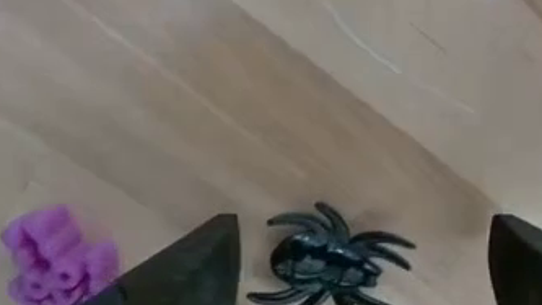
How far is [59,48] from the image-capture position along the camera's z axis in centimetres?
10.1

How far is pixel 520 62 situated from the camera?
9.8cm

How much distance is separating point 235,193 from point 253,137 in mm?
12

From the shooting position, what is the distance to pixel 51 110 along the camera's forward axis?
0.105 m

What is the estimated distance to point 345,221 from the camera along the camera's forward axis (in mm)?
109

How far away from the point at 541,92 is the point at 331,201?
0.155 feet

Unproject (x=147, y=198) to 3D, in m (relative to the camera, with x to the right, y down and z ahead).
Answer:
(-0.024, 0.009, 0.109)

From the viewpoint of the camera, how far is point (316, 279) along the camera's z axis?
0.112 metres

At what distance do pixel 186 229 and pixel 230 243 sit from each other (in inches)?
0.44

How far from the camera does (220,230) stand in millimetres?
99

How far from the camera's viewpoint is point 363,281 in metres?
0.112

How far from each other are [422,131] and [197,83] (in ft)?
0.146

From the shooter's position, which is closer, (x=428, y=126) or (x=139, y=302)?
(x=139, y=302)

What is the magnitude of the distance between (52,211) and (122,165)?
16mm

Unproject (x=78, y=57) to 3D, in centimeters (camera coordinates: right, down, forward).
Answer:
(-3.5, -1.7, 10.1)

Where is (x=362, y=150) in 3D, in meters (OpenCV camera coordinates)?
(0.018, 0.000, 0.104)

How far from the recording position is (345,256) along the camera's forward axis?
11.0 centimetres

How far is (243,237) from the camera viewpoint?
11.1 cm

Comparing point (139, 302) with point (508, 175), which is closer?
point (139, 302)
